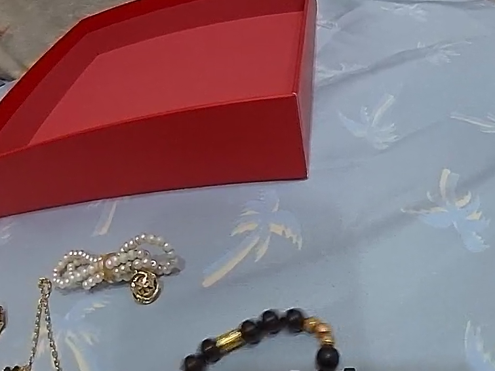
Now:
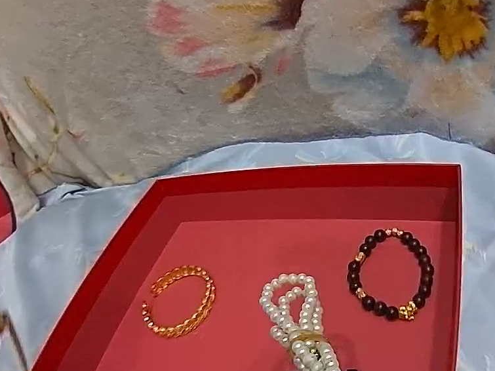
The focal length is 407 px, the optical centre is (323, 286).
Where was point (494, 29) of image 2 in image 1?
out of view
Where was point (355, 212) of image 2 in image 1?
[229, 14]
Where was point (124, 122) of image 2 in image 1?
[46, 9]
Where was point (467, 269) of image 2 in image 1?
[322, 32]
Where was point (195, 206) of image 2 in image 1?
[110, 36]
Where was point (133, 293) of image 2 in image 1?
[59, 96]
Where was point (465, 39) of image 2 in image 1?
out of view
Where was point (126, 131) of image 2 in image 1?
[46, 17]
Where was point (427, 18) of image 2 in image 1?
out of view
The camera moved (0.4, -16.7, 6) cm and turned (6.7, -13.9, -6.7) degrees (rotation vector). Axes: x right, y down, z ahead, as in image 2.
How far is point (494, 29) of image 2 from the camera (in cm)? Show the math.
Match in image 1: out of view, so can't triangulate
Depth ≈ 23.9 cm
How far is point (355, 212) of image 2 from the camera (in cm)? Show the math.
Match in image 1: (229, 14)
Lens distortion: too large to triangulate
Depth ≈ 28.8 cm
